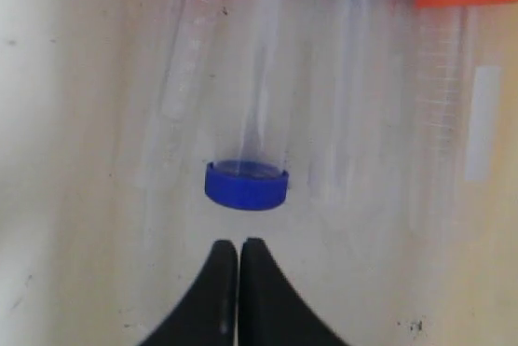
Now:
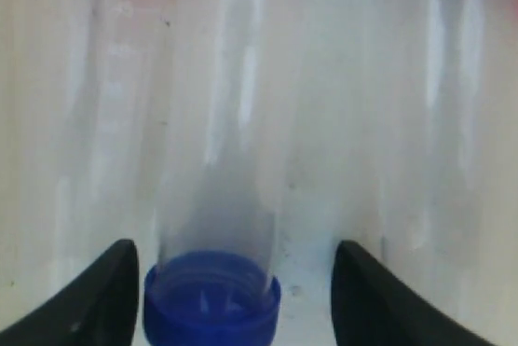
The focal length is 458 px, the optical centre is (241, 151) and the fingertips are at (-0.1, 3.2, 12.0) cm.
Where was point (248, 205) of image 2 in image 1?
[267, 139]
